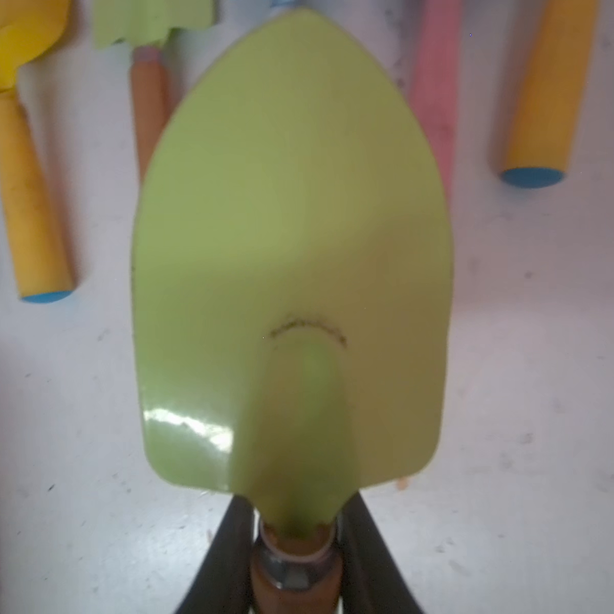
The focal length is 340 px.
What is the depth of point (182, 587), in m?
0.20
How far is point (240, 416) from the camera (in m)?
0.08
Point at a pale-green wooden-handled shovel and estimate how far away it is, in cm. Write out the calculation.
Position in the image: (294, 239)
Opposite edges: (132, 273), (453, 273)
Size in the image = 453 − 132 = 321 px
True size ≈ 7.5 cm
Distance from the camera = focal length × true size ÷ size in the image = 340 × 7.5 ÷ 321 = 7.9 cm
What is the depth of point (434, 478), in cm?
17.7
